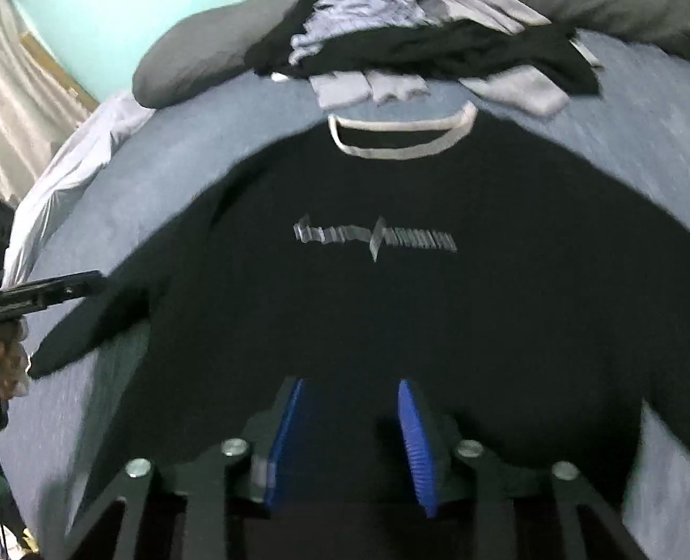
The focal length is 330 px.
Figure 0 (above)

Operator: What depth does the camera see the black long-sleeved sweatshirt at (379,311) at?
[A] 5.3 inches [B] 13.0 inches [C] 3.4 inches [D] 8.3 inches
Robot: D
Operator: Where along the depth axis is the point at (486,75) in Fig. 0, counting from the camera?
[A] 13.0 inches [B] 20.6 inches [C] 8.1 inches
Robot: A
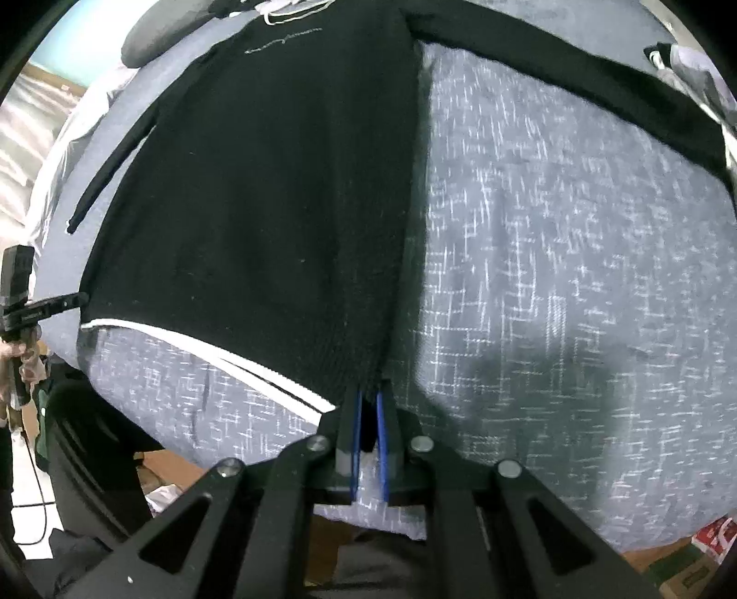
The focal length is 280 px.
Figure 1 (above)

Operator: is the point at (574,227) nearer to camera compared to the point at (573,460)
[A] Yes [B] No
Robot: B
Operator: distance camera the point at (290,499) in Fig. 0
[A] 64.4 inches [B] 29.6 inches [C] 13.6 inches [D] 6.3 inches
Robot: D
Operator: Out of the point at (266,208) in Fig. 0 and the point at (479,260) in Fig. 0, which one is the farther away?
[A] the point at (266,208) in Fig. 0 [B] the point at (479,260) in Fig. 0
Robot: A
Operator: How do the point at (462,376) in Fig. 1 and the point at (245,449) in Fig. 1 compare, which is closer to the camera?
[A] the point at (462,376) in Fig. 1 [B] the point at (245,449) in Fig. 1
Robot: A
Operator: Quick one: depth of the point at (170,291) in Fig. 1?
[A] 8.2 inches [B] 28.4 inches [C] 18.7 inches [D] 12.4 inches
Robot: A
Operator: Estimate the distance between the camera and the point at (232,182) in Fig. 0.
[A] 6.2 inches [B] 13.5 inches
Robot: B
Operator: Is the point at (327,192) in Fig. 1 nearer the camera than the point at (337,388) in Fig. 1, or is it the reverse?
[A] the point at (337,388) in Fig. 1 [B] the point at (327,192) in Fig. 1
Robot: A
